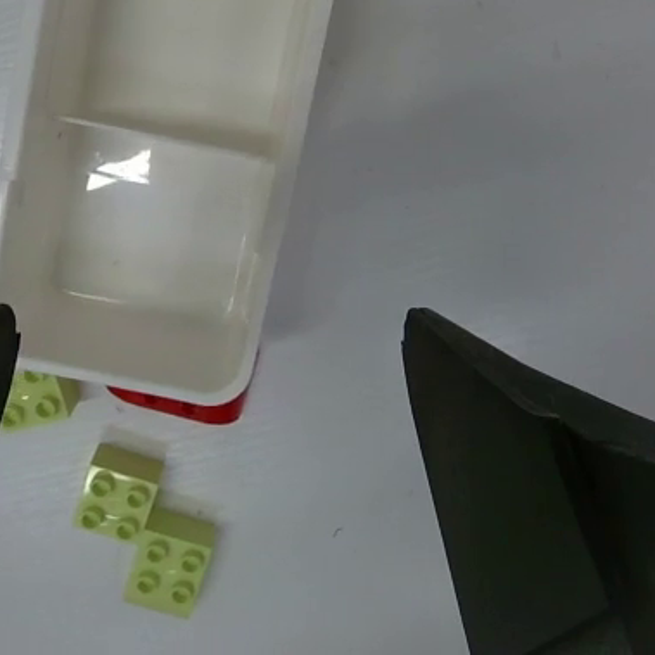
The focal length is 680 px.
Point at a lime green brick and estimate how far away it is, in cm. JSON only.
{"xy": [123, 477], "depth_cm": 29.4}
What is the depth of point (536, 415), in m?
0.085
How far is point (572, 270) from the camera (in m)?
0.295
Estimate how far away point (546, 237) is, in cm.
29.3
